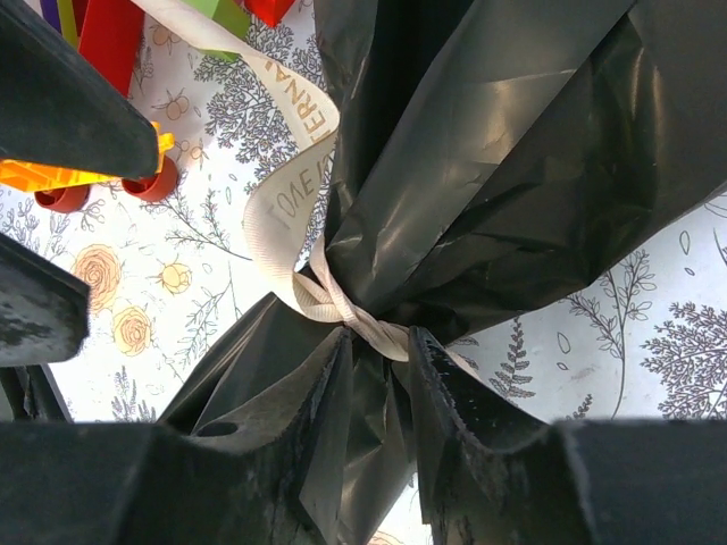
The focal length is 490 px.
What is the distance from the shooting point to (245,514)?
0.174 feet

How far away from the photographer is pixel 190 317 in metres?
0.26

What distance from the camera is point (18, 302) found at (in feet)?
0.23

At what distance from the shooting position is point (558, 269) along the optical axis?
0.14 m

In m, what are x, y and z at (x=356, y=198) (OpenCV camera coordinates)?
(-0.002, -0.022, 0.147)

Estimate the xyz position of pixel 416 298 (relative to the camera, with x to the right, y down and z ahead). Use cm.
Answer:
(1.6, 0.8, 14.4)

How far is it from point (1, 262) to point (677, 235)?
0.20m

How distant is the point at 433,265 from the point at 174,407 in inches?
4.79

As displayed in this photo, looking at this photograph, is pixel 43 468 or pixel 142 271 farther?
pixel 142 271

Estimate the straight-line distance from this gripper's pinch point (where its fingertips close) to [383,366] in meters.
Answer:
0.01

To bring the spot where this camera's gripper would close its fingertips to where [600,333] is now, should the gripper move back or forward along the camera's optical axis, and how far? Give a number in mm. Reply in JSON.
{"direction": "forward", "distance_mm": 39}

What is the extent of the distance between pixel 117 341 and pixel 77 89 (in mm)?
201

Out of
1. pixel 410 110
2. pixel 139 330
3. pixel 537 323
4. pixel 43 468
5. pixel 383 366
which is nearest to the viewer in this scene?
pixel 43 468

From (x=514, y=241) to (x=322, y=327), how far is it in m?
0.06

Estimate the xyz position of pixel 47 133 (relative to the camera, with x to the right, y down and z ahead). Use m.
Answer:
(-0.067, -0.029, 0.105)

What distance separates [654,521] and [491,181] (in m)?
0.10

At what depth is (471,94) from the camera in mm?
114

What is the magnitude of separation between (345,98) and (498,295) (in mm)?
73

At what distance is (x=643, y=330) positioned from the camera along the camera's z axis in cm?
18.3

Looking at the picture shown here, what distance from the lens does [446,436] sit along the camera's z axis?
7.1 centimetres

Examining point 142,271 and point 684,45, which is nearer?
point 684,45

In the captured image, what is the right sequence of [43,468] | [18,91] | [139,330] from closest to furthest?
[43,468] → [18,91] → [139,330]

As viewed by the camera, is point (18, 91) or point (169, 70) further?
point (169, 70)

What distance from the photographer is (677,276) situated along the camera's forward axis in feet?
0.59

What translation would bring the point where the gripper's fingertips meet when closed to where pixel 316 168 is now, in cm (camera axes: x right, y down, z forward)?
(-2.1, -5.6, 2.1)

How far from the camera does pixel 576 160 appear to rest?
0.407 feet

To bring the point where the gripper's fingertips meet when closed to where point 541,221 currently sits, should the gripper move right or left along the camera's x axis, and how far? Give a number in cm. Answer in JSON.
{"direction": "right", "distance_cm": 4.4}
